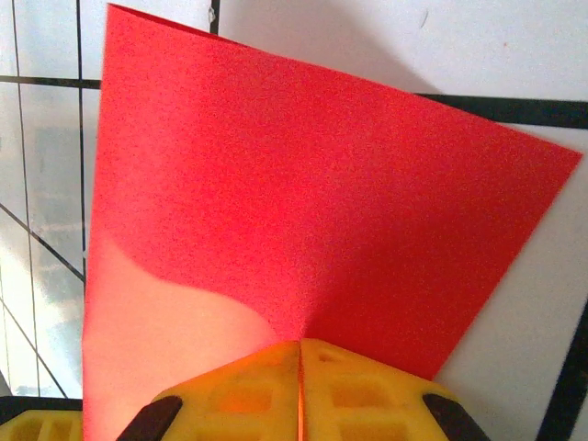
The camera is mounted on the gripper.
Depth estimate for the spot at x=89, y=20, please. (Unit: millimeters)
155 mm.
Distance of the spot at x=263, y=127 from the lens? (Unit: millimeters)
81 mm.
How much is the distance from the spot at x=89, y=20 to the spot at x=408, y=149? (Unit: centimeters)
16.0 cm.
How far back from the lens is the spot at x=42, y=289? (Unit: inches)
9.9 in.
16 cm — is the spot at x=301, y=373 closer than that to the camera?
Yes.
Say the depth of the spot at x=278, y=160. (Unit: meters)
0.080 m.
